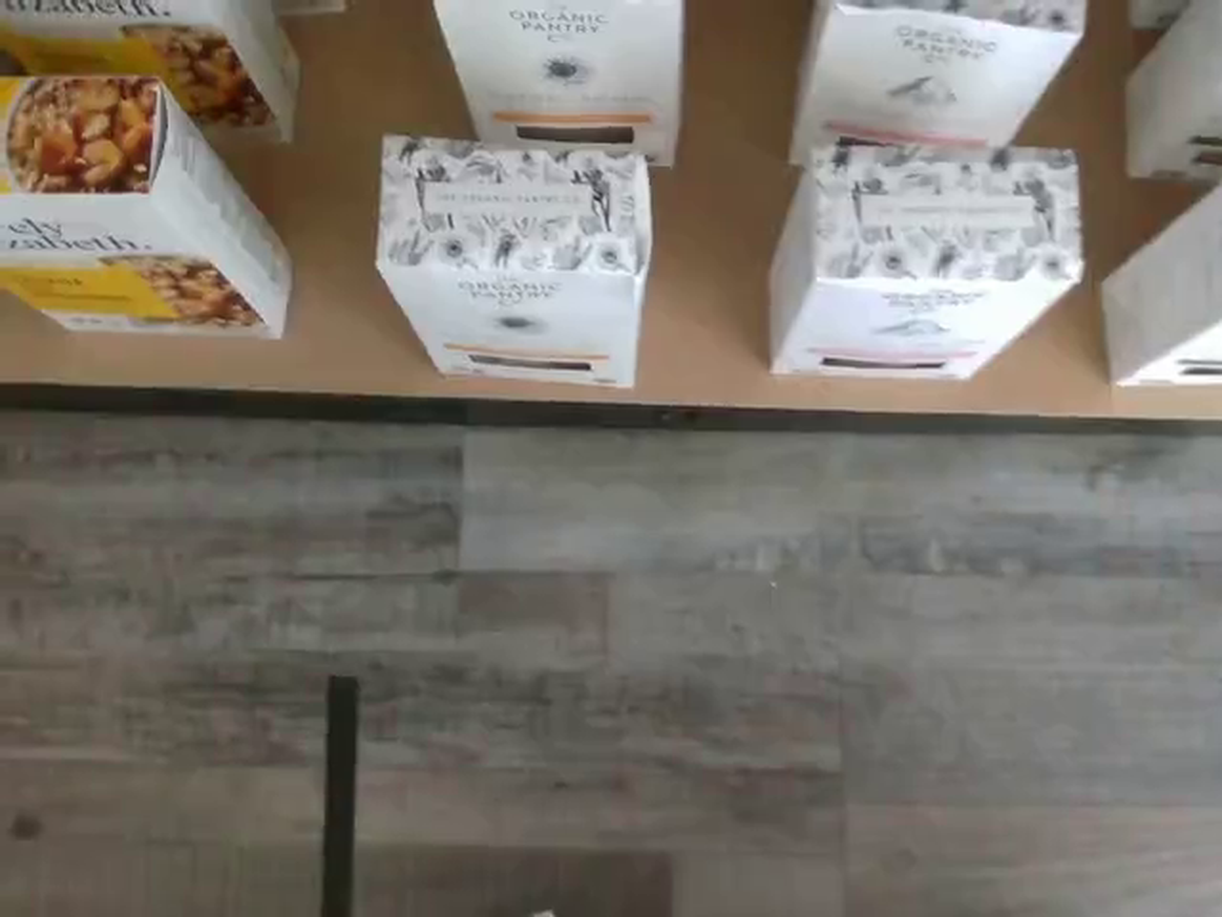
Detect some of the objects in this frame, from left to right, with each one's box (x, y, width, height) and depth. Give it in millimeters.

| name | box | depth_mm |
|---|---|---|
| black strip | [0, 384, 1222, 52] | 748 |
| white yellow cereal box | [0, 76, 290, 262] | 529 |
| black strip | [321, 676, 38, 241] | 741 |
| white patterned box | [378, 138, 275, 250] | 525 |
| white patterned box | [435, 0, 249, 166] | 623 |
| white patterned box | [771, 145, 312, 233] | 528 |
| white patterned box | [790, 0, 296, 164] | 607 |
| white patterned box | [1102, 187, 120, 199] | 623 |
| white patterned box | [1127, 0, 95, 181] | 668 |

